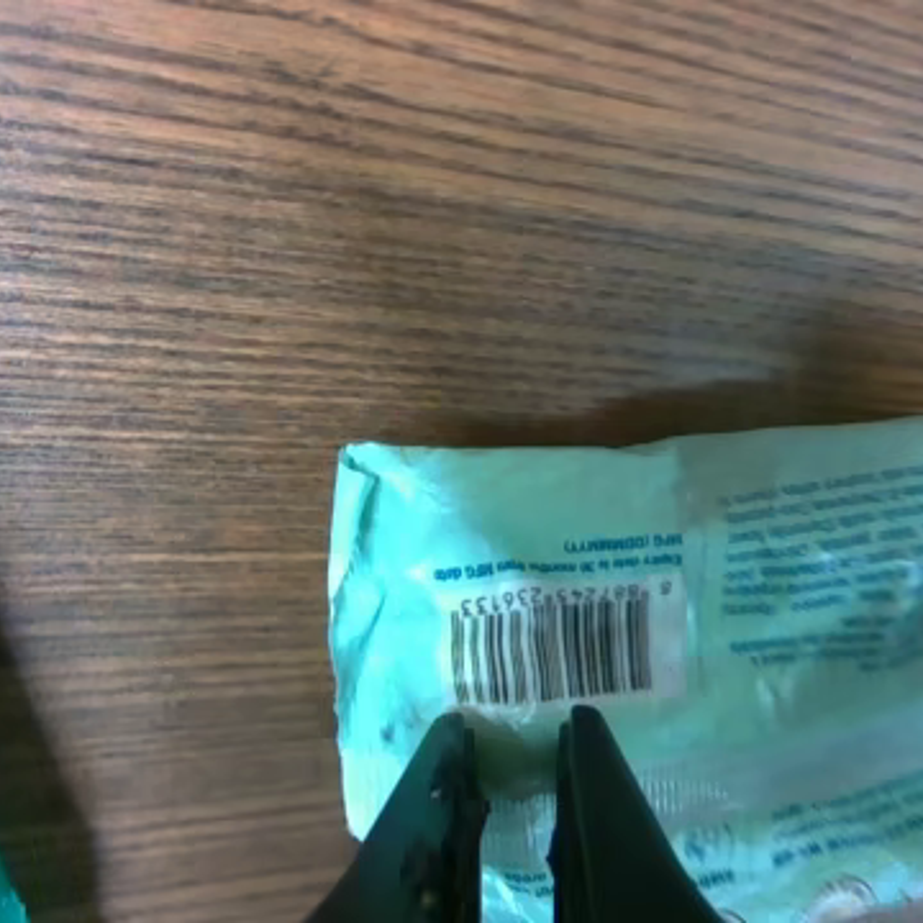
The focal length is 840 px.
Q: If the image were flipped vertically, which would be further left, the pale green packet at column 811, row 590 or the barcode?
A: The barcode.
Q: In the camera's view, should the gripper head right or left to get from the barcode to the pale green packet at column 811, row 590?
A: Right.
